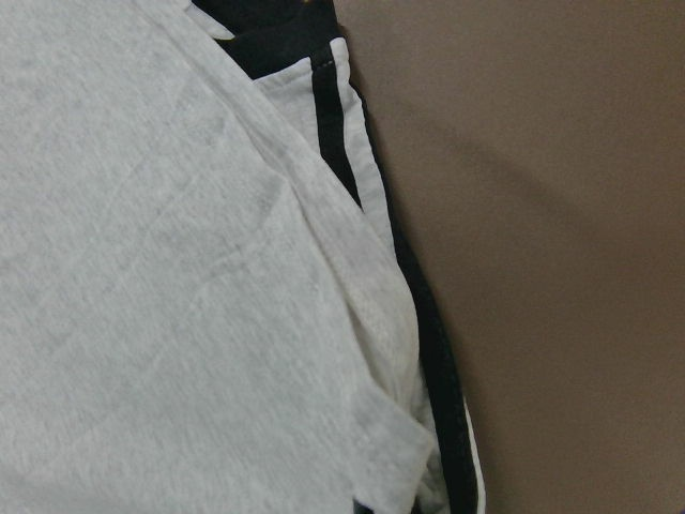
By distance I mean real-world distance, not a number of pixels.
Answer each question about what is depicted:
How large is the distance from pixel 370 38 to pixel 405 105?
0.03m

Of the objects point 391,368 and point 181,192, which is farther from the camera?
point 181,192

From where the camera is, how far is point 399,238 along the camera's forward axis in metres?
0.20

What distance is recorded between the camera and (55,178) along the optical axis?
0.24m

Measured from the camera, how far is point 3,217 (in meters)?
0.25

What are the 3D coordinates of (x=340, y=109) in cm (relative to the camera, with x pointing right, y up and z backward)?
(-0.1, 6.1, -20.8)

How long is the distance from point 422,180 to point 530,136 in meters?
0.04

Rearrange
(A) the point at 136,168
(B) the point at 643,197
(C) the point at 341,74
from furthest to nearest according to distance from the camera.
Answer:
(A) the point at 136,168
(C) the point at 341,74
(B) the point at 643,197

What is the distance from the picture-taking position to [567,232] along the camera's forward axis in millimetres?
188

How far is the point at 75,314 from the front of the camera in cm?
23.4

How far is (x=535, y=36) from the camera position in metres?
0.19

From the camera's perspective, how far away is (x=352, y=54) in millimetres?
210

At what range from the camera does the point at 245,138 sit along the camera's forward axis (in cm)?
21.6

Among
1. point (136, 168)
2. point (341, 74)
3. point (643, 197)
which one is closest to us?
point (643, 197)

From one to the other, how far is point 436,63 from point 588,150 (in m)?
0.07

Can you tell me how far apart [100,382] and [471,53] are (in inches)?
8.50

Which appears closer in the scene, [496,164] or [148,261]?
[496,164]

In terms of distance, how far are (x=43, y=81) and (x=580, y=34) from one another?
0.811 feet

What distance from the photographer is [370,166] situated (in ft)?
0.66

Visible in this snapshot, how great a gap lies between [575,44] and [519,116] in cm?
3.3

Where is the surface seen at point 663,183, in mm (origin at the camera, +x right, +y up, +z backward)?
(116, 26, -180)

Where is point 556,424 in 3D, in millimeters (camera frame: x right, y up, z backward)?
(80, -64, -187)

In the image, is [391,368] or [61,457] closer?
[391,368]
